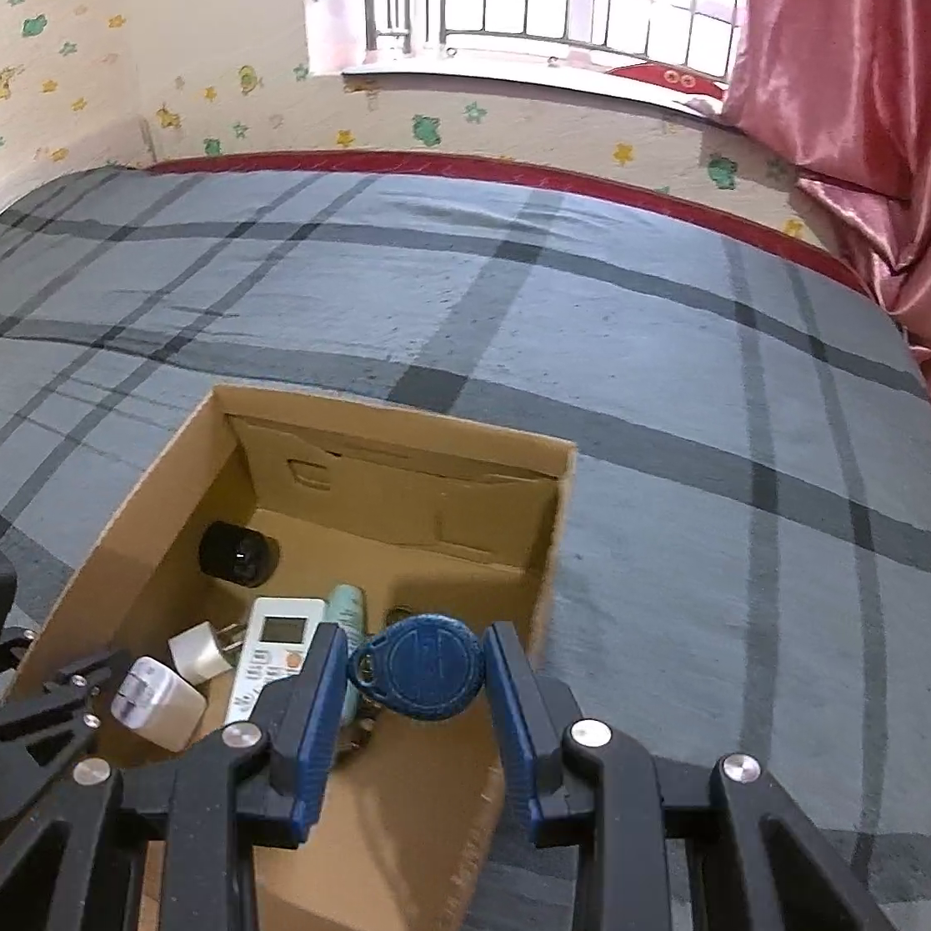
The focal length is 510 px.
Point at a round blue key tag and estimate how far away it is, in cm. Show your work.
Pixel: (426, 666)
Opposite edges: (416, 614), (416, 720)
Span in pixels = 720 - 614 = 106 px
Actual span ≈ 2.6 cm
Distance = focal length * actual span / span in pixels = 510 * 2.6 / 106 = 12.5 cm
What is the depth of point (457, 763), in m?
0.26
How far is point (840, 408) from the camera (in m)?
0.43
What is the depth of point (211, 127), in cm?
113.2
